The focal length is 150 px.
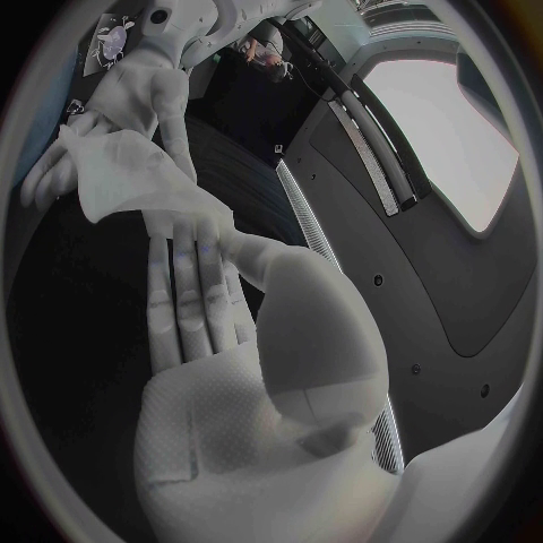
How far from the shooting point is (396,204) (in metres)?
0.286

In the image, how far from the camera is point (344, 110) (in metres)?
0.339

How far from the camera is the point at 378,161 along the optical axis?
304 millimetres

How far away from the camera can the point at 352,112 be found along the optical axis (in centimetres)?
32.0

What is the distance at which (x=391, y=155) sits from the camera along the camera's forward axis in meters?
0.272

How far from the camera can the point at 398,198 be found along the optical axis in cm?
28.1

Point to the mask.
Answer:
[135,187]
